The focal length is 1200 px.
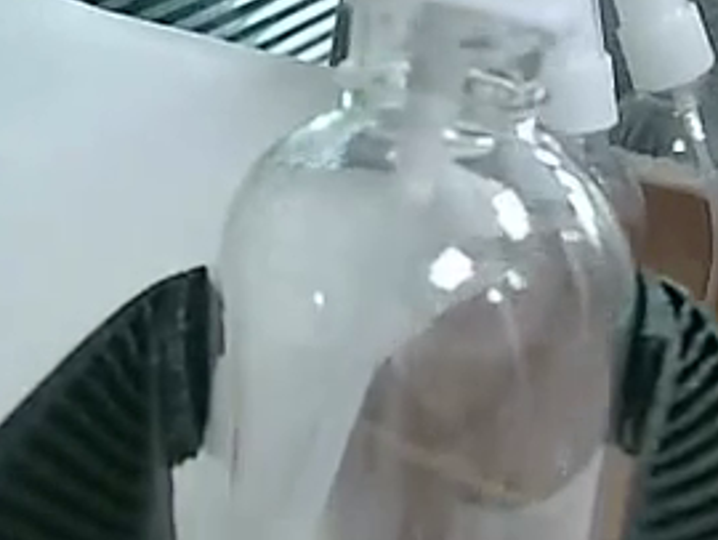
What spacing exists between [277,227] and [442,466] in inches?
1.24

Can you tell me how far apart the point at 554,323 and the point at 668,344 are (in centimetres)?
1.2

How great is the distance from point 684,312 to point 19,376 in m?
0.33

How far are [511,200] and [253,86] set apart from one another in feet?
1.75

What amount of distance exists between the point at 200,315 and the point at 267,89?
0.52 meters

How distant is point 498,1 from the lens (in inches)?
4.35

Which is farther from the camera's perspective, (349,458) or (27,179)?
(27,179)

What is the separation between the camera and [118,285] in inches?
18.51

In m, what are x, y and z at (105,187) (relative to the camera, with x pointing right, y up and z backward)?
(-0.114, 0.037, -0.542)

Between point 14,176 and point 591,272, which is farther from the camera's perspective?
point 14,176

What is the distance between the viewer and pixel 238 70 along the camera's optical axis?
658 mm

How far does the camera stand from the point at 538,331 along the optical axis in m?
0.12

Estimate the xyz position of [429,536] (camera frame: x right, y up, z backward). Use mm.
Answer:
(8, -29, -135)

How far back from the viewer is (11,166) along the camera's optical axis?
563mm

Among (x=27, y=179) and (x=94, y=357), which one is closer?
(x=94, y=357)

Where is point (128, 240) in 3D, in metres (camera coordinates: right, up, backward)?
(-0.095, 0.012, -0.500)

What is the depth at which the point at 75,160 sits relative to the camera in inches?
22.36

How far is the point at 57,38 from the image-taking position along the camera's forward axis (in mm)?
704

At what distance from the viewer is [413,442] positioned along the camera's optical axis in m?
0.13

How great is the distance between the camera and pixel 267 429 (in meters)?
0.13
